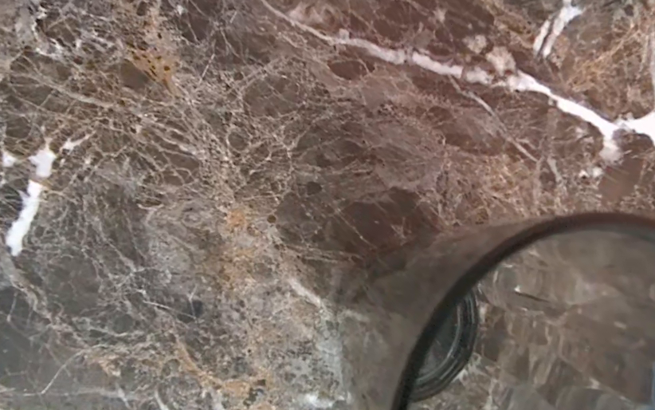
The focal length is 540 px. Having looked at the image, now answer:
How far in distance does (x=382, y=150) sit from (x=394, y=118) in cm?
1.4

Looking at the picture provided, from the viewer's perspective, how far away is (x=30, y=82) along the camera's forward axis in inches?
8.49

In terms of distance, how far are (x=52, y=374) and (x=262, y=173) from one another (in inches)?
4.13

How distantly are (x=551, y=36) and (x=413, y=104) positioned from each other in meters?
0.08

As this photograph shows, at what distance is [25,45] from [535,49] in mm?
215

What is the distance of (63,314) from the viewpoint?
21.6cm

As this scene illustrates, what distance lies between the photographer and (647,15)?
0.818ft

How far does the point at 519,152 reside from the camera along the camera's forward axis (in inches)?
9.44

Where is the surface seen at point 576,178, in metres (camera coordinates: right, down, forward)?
(0.118, -0.012, 0.243)

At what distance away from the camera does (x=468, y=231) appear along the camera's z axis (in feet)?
0.77

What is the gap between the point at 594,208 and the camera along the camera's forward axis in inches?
9.62

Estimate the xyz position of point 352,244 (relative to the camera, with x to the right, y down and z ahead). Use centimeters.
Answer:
(1.2, 1.5, 23.0)

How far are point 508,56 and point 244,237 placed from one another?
14.1 cm

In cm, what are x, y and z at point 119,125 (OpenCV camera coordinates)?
(-8.1, -3.0, 21.9)

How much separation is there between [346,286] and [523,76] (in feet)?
0.40

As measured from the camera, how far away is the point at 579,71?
244 millimetres

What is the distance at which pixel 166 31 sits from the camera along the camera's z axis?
22.2cm

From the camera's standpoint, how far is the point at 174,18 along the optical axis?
223mm
